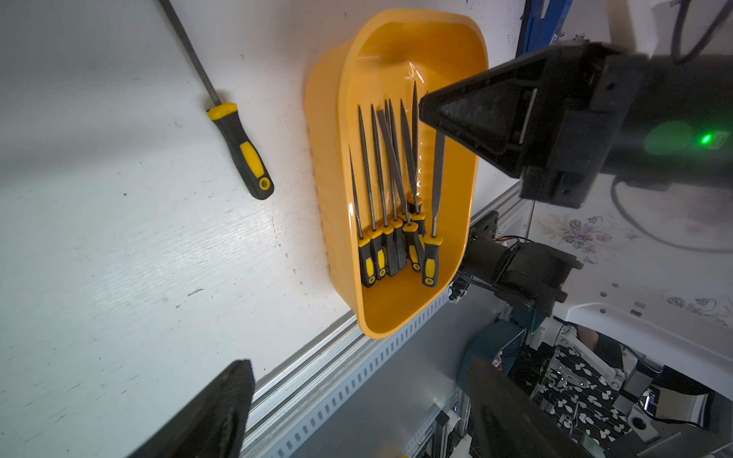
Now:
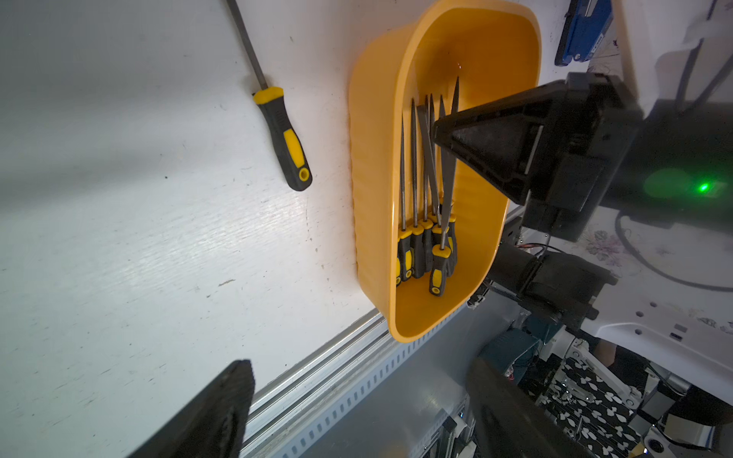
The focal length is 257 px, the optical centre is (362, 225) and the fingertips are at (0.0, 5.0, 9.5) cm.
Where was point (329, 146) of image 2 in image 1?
[291, 155]
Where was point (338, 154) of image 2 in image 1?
[301, 162]
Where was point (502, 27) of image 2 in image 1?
[447, 36]
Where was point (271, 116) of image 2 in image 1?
[226, 130]
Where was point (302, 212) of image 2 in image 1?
[268, 220]
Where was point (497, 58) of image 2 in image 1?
[449, 63]
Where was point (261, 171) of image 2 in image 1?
[222, 183]
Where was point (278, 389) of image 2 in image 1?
[258, 393]
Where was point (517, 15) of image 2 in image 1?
[459, 24]
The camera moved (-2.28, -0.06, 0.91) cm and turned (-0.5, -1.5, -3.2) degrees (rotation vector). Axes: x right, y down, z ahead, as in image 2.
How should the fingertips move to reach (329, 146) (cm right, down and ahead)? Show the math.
Same point in image 1: (291, 155)
Lens distortion: small
With the camera's turn undone = (291, 155) rotated by (0.5, 1.5, 3.2) degrees = (302, 149)
Disparity in x = 302 − 329 = -27 px
Pixels from centre = 302 − 362 = -60 px
Depth = (focal length × move right − pixels from centre × move ahead) ÷ disparity = (257 × (-2.28) − (-60) × 0.91) ÷ (-27) = (-585.96 − (-54.6)) ÷ (-27) = -531.36 ÷ (-27) = 19.7 cm
Right of the camera ≈ -2.5 cm
Down from the camera ≈ -5.7 cm
From the fingertips = (right, down, depth) − fingertips = (-2.5, -5.7, 19.7) − (0.0, 5.0, 9.5) = (-2.5, -10.7, 10.2) cm
Between the fingers? no
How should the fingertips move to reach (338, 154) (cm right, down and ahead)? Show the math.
Same point in image 1: (301, 162)
Lens distortion: small
With the camera's turn undone = (301, 162) rotated by (0.5, 1.5, 3.2) degrees = (312, 157)
Disparity in x = 312 − 338 = -26 px
Pixels from centre = 312 − 362 = -50 px
Depth = (focal length × move right − pixels from centre × move ahead) ÷ disparity = (257 × (-2.28) − (-50) × 0.91) ÷ (-26) = (-585.96 − (-45.5)) ÷ (-26) = -540.46 ÷ (-26) = 20.8 cm
Right of the camera ≈ -1.9 cm
Down from the camera ≈ -5.4 cm
From the fingertips = (right, down, depth) − fingertips = (-1.9, -5.4, 20.8) − (0.0, 5.0, 9.5) = (-1.9, -10.4, 11.3) cm
Between the fingers? no
